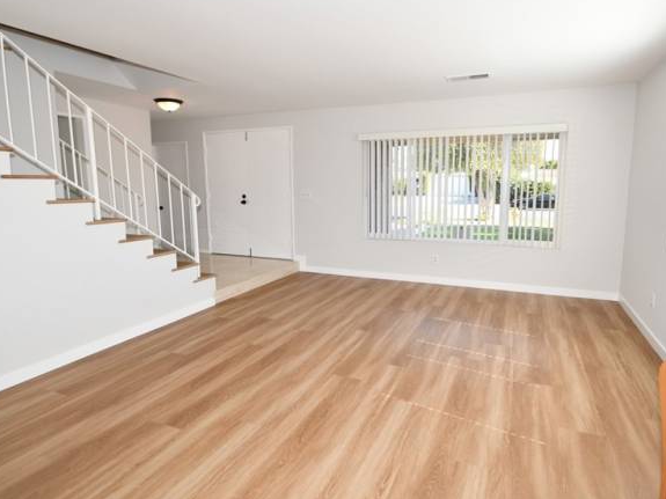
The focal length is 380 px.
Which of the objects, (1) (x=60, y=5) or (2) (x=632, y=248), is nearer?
(1) (x=60, y=5)

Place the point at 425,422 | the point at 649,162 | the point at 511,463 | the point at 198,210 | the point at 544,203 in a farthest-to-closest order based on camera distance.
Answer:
the point at 198,210 > the point at 544,203 > the point at 649,162 > the point at 425,422 > the point at 511,463

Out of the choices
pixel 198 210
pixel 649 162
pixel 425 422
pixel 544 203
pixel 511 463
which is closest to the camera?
pixel 511 463

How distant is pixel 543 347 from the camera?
3.16 m

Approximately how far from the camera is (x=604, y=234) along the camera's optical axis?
4258 mm

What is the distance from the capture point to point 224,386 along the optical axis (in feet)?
8.89

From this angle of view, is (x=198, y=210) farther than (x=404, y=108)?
Yes

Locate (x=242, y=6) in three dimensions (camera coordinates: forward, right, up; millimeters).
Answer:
(2375, -565, 1548)

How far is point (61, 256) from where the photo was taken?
301cm

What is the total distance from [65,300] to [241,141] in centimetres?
396

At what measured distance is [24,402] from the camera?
2590 mm

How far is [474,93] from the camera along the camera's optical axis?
176 inches

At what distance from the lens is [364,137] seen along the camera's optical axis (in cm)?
533

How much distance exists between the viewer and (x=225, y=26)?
2683 millimetres

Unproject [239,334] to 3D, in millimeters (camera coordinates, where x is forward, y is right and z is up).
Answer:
(3625, -864, -783)

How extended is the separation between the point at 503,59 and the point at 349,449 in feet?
10.9

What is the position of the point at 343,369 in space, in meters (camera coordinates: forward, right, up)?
(2.89, 0.09, -0.91)

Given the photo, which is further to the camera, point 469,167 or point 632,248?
point 469,167

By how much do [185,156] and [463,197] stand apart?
486 centimetres

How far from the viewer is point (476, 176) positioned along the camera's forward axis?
187 inches

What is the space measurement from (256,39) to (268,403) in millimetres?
2667

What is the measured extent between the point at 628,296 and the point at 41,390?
5336 mm

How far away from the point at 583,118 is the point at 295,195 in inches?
158
